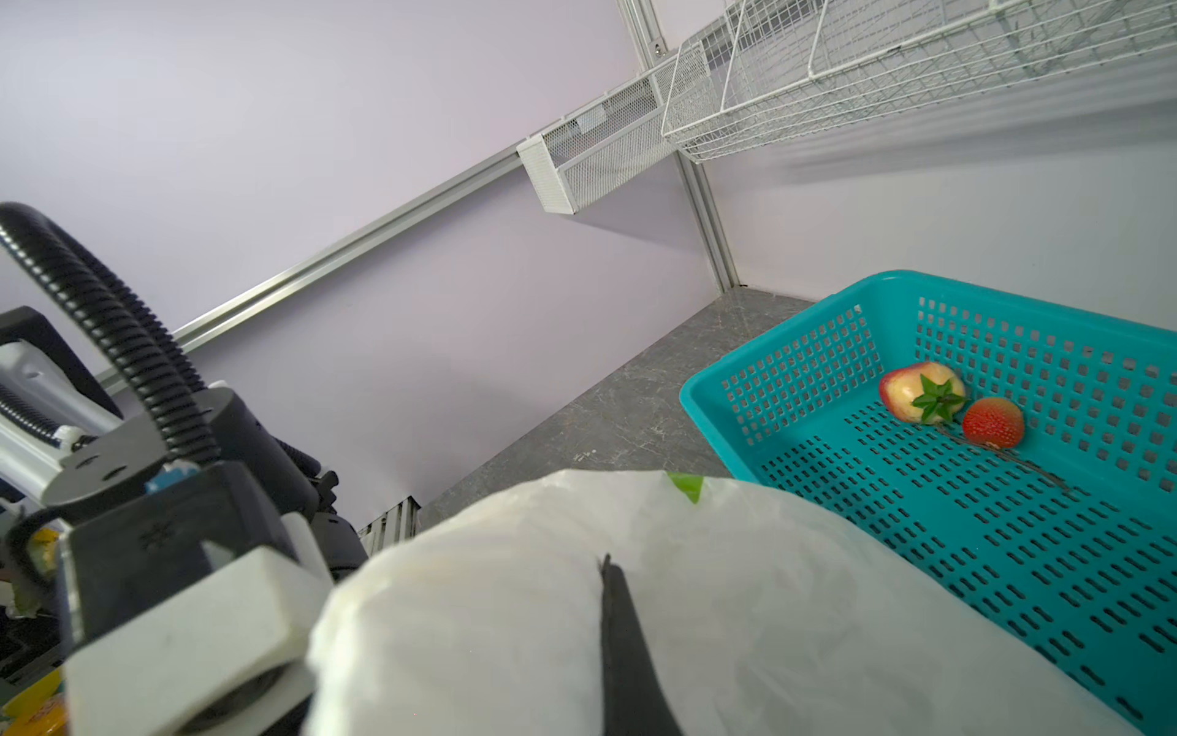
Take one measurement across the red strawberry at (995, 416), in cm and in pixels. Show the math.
Real size ~ 3.8 cm
Opposite edges: (989, 445), (1000, 397)
Size in pixels = sqrt((1000 - 989)**2 + (445 - 397)**2) = 49 px
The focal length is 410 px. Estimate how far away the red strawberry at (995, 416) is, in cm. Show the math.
Depth = focal length * real size / size in pixels = 410 * 3.8 / 49 = 31.8 cm
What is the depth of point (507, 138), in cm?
65.8
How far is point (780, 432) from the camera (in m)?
0.455
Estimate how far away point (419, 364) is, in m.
0.677
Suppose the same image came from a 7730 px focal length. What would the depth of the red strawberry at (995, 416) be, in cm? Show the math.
Depth = focal length * real size / size in pixels = 7730 * 3.8 / 49 = 599.5 cm
